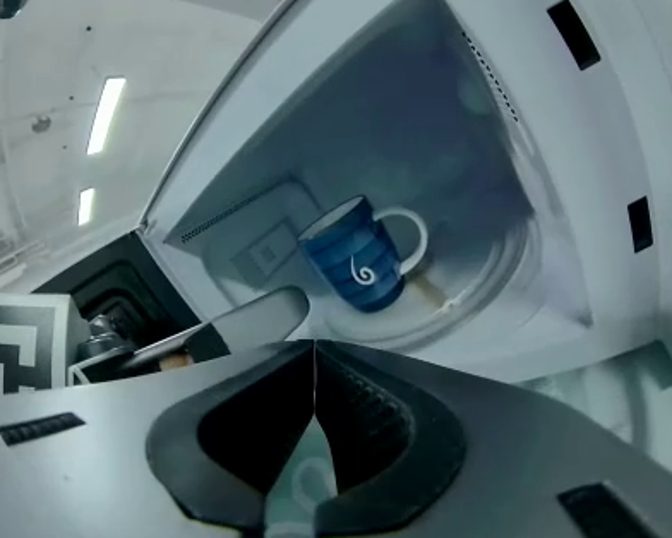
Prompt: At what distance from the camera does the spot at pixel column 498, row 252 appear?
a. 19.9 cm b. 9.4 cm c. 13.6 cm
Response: a

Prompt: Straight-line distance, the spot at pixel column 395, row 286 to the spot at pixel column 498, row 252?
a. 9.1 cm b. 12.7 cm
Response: a

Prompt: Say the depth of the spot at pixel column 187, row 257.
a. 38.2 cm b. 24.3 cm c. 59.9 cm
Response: b

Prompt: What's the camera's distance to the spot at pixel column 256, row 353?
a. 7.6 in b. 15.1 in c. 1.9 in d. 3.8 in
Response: d

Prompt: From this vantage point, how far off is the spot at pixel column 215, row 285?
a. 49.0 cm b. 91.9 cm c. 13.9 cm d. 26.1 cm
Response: d

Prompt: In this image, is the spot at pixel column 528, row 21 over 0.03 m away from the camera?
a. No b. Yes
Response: b

